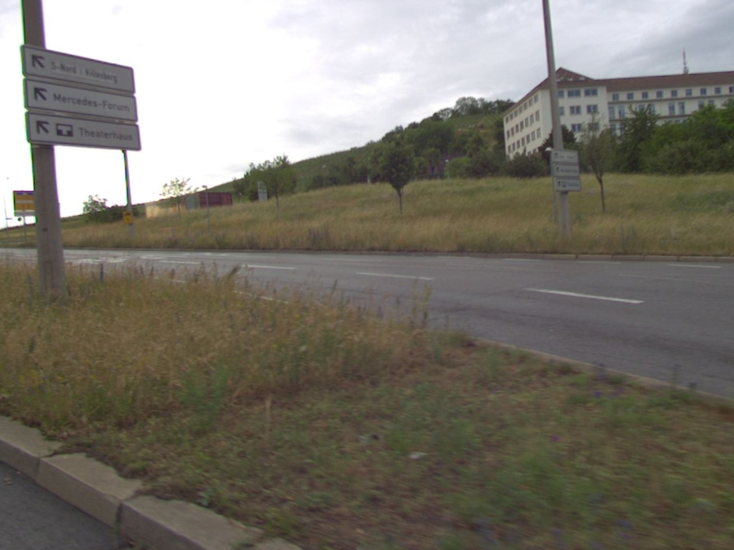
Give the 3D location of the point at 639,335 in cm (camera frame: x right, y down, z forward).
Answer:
(318, 68, 745)

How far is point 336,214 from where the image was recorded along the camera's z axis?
162 feet

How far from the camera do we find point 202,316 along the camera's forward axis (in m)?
8.24

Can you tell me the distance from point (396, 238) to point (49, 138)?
18.2 m

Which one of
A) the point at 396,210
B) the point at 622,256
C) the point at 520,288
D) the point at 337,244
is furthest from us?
the point at 396,210

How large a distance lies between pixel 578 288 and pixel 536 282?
1.28m

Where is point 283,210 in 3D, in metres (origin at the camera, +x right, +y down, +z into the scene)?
(-7.33, -5.62, 56.50)

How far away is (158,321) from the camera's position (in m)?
8.05

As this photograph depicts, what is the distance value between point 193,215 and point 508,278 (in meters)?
51.9

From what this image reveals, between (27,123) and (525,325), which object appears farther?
(27,123)

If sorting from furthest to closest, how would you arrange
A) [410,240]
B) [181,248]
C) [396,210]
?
1. [396,210]
2. [181,248]
3. [410,240]

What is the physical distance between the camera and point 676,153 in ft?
176

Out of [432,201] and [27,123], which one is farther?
[432,201]

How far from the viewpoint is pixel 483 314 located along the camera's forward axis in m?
9.40

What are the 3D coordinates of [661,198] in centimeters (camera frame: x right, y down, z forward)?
(1734, -441, 3701)

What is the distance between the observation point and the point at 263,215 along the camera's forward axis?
52892mm

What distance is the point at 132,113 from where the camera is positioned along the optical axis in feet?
37.8

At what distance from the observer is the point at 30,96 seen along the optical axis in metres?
10.1

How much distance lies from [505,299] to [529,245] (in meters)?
12.6

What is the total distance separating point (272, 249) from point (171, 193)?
1138 inches

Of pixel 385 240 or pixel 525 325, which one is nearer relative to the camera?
pixel 525 325

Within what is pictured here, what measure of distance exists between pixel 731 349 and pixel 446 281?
7.74m

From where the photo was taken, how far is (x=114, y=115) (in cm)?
1126
